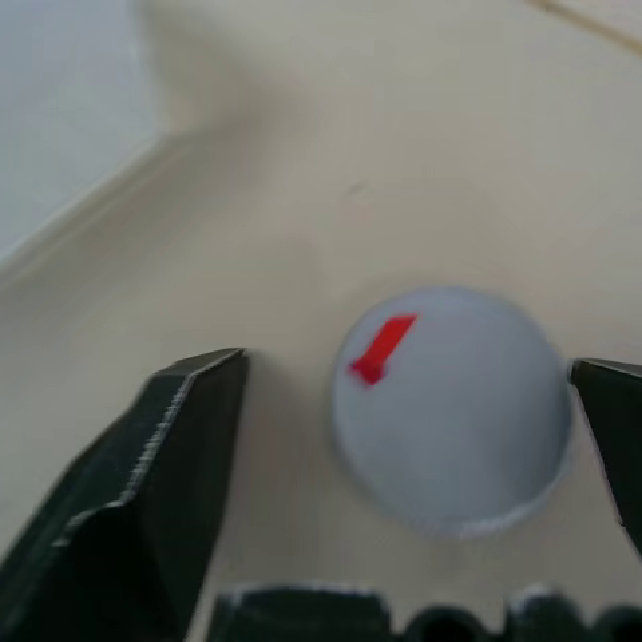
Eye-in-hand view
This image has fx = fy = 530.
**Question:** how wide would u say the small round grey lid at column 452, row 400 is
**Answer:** 4.5 cm.

